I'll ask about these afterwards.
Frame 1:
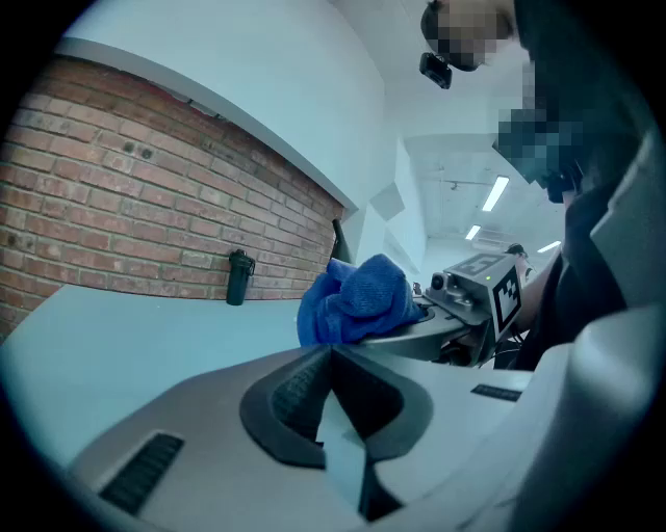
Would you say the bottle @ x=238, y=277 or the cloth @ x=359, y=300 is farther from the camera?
The more distant is the bottle.
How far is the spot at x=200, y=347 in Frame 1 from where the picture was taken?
Close to 26.4 cm.
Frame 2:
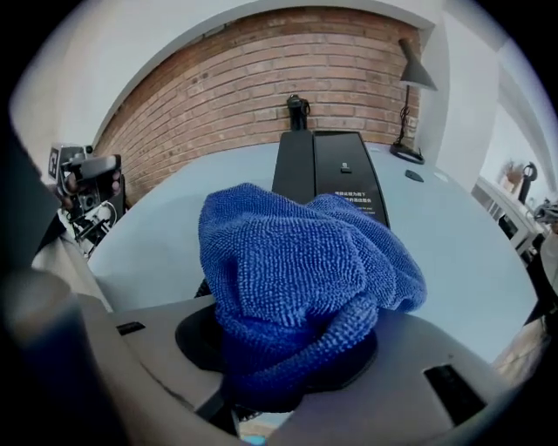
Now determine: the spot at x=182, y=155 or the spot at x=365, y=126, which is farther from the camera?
the spot at x=182, y=155
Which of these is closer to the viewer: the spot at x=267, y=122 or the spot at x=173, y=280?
The closer one is the spot at x=173, y=280.
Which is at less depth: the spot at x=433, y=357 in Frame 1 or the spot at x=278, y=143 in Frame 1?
The spot at x=433, y=357 in Frame 1, it seems.
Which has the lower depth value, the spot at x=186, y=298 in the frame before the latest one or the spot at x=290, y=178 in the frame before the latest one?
Closer: the spot at x=186, y=298 in the frame before the latest one
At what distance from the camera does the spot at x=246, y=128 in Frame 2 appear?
Roughly 59.3 cm from the viewpoint.
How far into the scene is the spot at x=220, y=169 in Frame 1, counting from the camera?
Maybe 46.0 cm.
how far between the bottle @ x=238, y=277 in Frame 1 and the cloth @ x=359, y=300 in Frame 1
roughly 57.2 cm
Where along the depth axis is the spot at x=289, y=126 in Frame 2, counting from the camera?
I'd say 56.2 cm.
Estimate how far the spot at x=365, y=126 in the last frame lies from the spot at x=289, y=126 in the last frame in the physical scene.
Looks like 37.7 cm.
